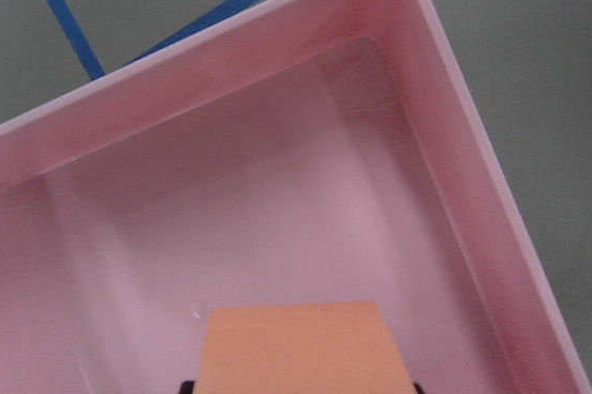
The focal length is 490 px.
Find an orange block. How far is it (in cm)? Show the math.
Location: (308, 348)
Edges: (203, 347), (396, 347)
Size in pixels = 396 - 203 = 193 px
Real size ≈ 5.7 cm
Depth = focal length · real size / size in pixels = 490 · 5.7 / 193 = 14.5 cm
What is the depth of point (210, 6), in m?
0.281
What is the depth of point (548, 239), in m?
0.254
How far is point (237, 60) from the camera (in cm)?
22.1
